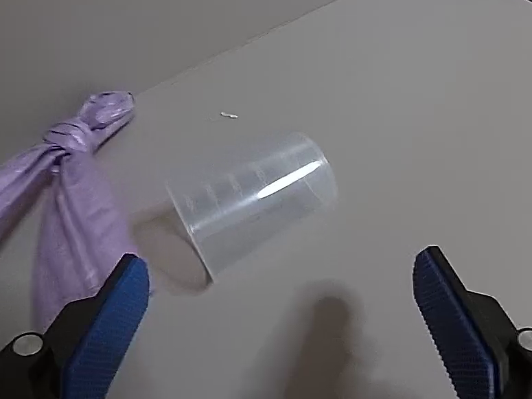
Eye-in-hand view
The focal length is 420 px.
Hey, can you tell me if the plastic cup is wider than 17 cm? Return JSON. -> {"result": false}
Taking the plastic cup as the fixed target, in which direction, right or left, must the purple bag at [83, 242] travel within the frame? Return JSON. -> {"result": "right"}
